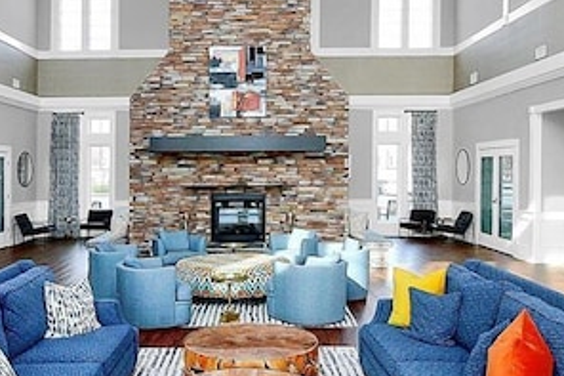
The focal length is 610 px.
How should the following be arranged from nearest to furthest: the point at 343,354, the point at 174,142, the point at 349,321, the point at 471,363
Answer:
the point at 471,363 → the point at 343,354 → the point at 349,321 → the point at 174,142

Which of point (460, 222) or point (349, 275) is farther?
point (460, 222)

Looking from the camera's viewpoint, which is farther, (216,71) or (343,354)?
(216,71)

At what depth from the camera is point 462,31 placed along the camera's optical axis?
12.7 metres

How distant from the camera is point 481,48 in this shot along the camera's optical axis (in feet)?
38.0

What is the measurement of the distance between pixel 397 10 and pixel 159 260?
9.13 m

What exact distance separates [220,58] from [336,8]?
208 inches

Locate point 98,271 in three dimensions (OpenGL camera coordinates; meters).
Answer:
(-1.89, -0.85, -6.20)

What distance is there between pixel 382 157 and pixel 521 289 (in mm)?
9845

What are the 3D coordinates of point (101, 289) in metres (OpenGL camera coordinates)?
(-1.85, -1.03, -6.21)

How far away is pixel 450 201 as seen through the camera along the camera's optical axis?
520 inches

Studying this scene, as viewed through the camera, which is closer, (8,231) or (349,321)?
(349,321)

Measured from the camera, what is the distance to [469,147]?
12345 millimetres

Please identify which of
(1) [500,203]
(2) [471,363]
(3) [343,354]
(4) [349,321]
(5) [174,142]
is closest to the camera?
(2) [471,363]

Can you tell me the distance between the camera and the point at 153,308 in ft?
18.7

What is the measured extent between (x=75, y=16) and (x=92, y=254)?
8324mm

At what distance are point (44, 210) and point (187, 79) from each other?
19.0 ft

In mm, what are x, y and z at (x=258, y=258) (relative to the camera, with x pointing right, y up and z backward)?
(-285, -787, -6987)

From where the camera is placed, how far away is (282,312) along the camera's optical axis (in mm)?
5959

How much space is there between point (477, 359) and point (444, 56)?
10947mm

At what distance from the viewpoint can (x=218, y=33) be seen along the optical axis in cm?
867

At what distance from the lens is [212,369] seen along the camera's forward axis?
12.0 feet

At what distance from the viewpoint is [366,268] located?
22.9ft
